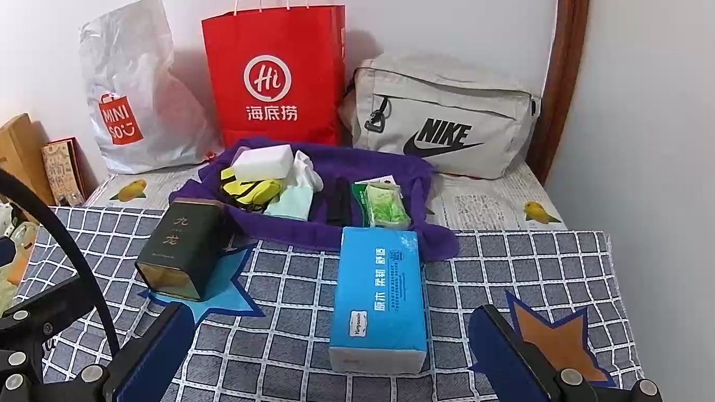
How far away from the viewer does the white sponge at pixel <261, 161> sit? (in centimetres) about 45.7 centimetres
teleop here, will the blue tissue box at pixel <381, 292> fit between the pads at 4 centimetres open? no
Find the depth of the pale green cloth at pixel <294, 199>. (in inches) about 18.4 inches
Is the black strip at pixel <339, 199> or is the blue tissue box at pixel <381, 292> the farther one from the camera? the black strip
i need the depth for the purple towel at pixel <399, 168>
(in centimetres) about 53.9 centimetres
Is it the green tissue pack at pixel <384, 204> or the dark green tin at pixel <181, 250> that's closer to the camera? the dark green tin
